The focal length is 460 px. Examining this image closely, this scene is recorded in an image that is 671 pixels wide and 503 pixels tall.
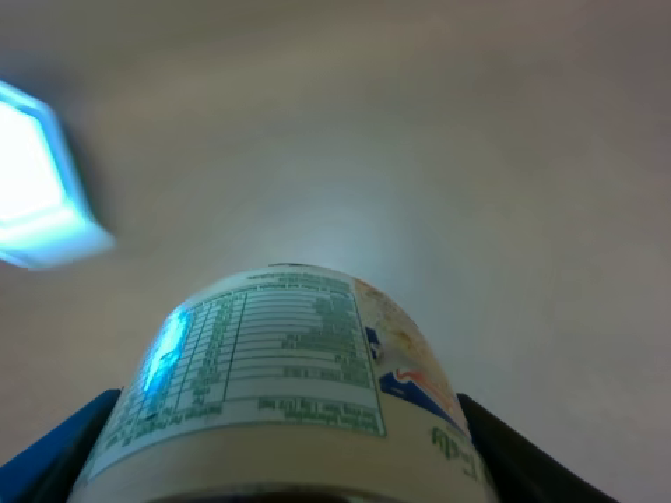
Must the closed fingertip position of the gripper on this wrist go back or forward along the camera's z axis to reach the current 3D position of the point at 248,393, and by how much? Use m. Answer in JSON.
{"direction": "back", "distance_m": 0.027}

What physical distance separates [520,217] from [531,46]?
0.514ft

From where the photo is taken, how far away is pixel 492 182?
1.289ft

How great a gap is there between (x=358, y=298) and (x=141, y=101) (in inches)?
15.25

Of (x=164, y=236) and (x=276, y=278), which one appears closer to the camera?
(x=276, y=278)

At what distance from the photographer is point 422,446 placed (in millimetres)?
67

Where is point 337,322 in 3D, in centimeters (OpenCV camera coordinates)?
(0.0, 1.3, 8.5)

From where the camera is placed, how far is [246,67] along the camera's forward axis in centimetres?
41.0

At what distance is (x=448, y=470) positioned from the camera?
0.215 feet

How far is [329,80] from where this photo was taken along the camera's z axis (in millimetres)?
408

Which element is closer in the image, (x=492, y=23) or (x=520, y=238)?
(x=520, y=238)

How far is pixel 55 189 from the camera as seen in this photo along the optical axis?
33.6 cm

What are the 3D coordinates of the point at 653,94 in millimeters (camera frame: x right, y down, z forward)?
(268, -134, 408)

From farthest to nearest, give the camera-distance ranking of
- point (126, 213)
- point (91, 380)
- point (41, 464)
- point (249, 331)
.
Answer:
point (126, 213), point (91, 380), point (249, 331), point (41, 464)

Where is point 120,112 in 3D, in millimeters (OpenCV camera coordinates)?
(-199, -129, 401)

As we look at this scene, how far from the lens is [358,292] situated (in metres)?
0.099

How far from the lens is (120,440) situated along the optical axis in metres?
0.066

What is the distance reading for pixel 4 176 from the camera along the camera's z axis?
1.034 feet

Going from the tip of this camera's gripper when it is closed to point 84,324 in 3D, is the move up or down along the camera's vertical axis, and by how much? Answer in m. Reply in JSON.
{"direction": "down", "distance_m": 0.028}

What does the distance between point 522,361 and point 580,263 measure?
9.3 cm

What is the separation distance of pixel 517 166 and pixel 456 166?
0.051 metres

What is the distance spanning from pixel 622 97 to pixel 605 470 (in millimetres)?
302

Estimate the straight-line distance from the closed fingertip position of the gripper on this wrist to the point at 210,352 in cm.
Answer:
2.8

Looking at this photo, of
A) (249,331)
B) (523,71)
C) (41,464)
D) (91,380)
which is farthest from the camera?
(523,71)

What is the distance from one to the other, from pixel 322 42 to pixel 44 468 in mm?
420

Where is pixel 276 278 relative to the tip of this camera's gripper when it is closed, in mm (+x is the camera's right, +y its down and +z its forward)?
(-4, -29, 2)
